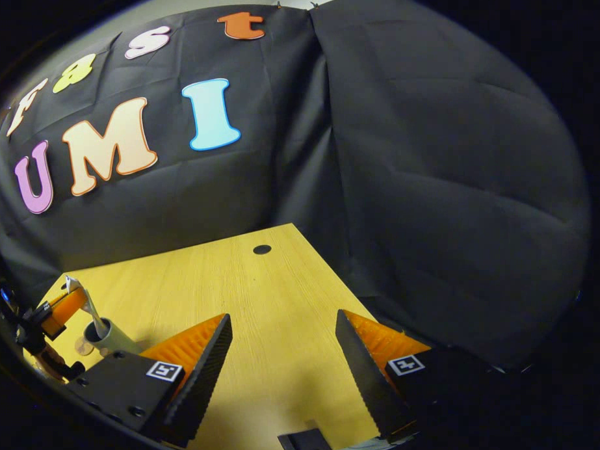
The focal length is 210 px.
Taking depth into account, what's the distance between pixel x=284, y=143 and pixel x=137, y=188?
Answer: About 54.7 cm apart.
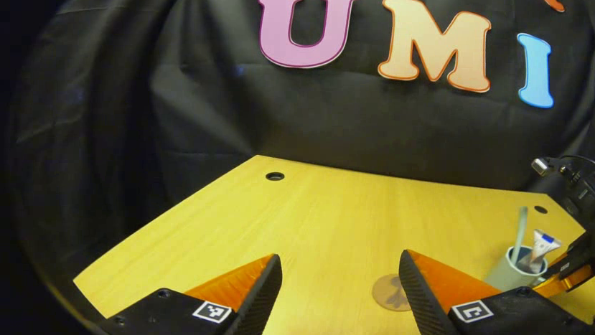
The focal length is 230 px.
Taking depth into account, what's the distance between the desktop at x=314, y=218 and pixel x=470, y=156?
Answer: About 56.4 cm apart.
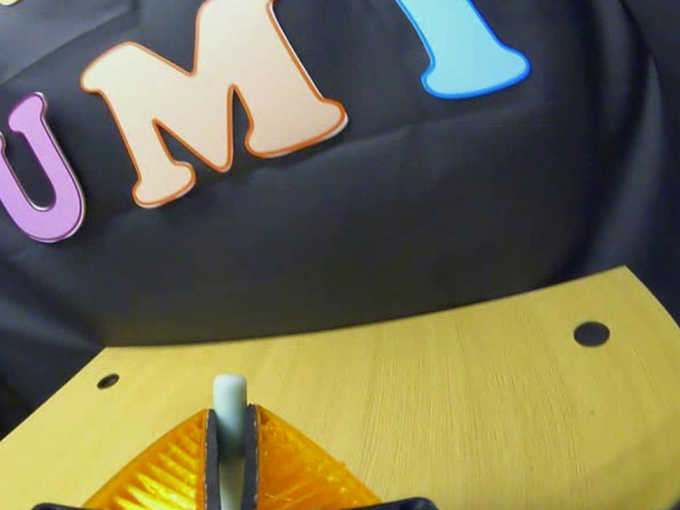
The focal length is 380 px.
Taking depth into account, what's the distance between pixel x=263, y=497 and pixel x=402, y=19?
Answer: About 60.2 cm apart.
